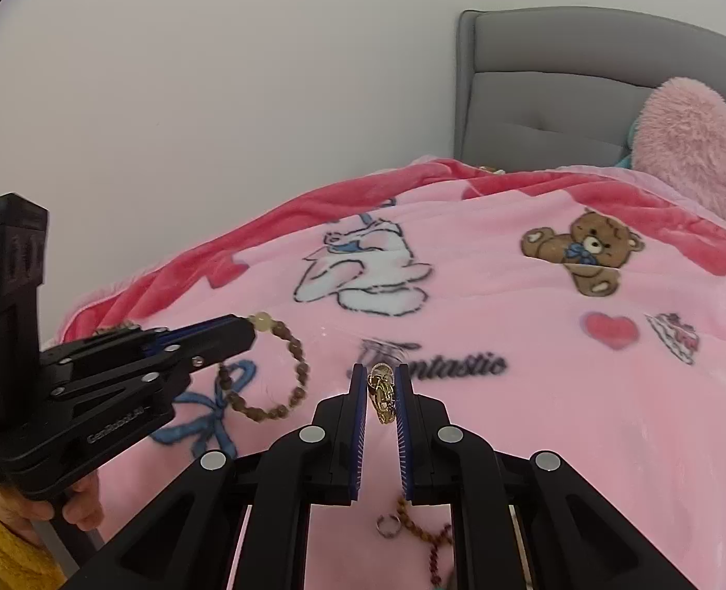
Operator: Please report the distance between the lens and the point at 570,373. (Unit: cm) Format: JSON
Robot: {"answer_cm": 27.4}
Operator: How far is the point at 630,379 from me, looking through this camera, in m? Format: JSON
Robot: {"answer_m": 0.243}
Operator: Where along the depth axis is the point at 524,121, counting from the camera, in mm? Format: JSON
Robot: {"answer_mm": 783}
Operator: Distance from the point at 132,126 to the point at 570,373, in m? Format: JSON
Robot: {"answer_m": 0.878}
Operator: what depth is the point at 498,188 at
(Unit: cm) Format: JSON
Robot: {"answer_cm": 62.0}
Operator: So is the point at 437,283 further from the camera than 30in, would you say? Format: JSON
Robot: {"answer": false}
